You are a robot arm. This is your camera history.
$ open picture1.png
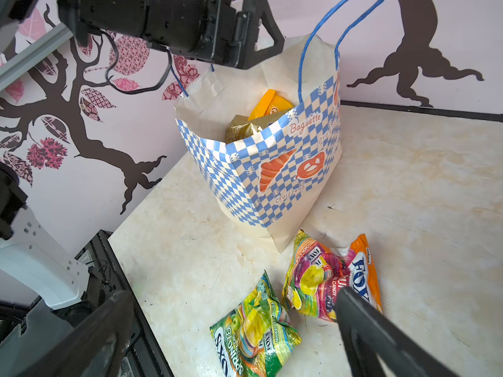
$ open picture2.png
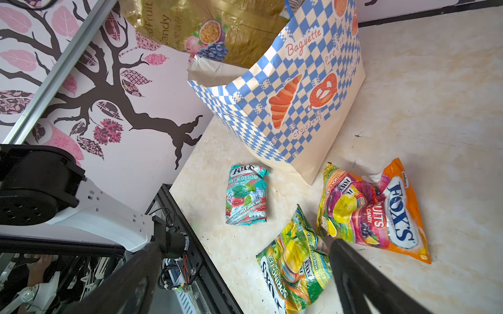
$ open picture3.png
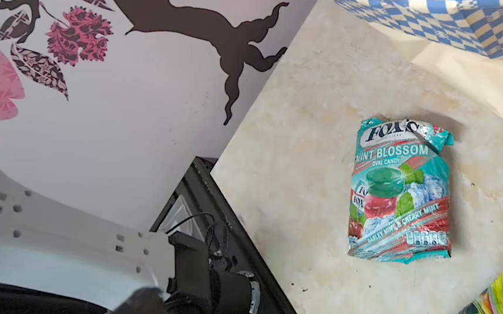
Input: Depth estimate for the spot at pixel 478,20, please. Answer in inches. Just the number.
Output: 6.9
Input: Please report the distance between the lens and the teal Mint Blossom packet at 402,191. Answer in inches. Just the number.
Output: 15.4
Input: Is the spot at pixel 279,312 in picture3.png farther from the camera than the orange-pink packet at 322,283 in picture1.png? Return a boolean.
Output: True
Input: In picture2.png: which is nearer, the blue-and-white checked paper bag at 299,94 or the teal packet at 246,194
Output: blue-and-white checked paper bag
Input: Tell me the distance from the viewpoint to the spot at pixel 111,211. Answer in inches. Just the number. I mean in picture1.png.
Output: 27.8
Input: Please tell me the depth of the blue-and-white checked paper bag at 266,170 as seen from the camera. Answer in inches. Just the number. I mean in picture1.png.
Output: 11.5
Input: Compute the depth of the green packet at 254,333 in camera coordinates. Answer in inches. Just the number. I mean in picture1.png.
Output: 13.2
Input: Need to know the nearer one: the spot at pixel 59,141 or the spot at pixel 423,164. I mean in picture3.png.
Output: spot at pixel 423,164
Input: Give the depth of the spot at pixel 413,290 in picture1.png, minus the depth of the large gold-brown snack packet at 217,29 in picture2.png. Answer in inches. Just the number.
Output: 4.5
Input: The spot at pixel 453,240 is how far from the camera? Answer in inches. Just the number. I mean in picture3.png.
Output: 14.7
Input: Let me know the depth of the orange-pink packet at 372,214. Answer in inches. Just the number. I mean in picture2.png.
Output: 10.1
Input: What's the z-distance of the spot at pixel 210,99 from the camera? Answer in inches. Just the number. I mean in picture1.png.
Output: 17.1
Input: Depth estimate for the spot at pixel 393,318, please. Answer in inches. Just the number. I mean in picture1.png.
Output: 13.1
